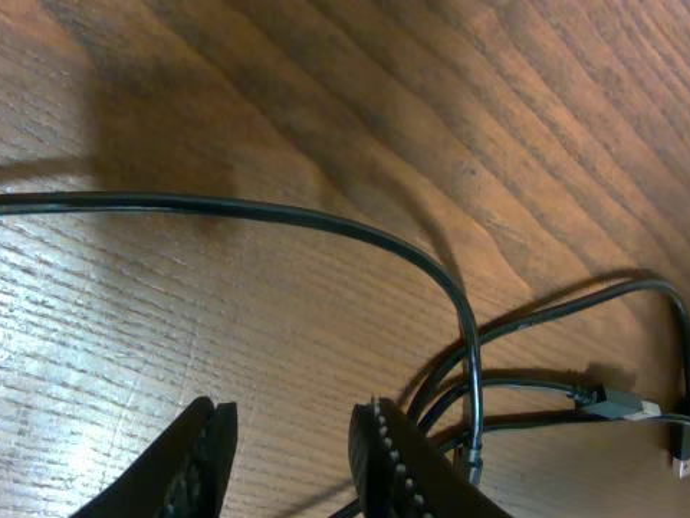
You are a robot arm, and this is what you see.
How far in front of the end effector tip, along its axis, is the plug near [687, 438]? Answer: 93 millimetres forward.
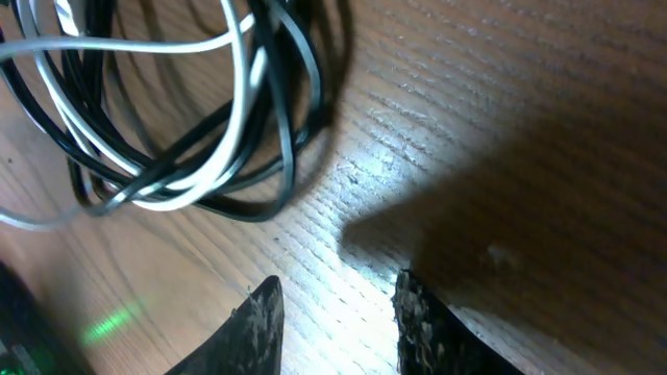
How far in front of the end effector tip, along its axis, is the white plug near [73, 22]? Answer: 80 millimetres forward.
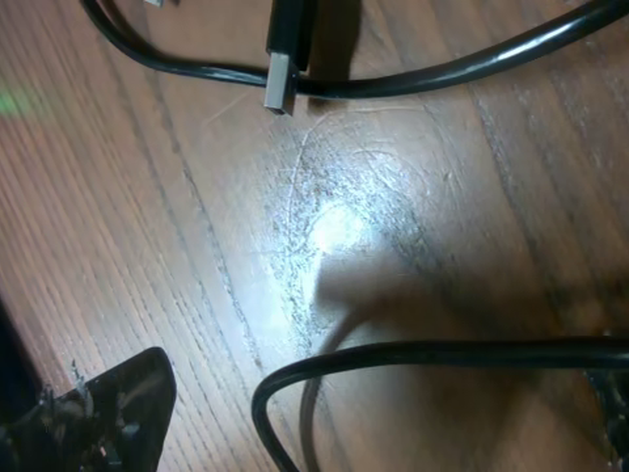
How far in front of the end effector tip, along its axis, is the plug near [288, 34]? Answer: 38 millimetres forward.
